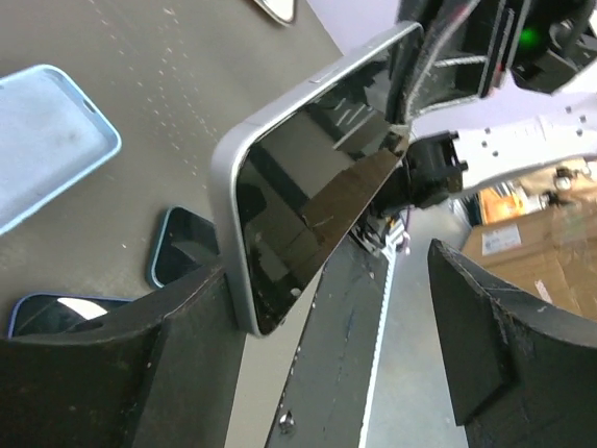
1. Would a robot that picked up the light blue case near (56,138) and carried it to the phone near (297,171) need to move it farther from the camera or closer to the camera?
closer
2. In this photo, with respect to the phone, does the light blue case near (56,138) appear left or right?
left
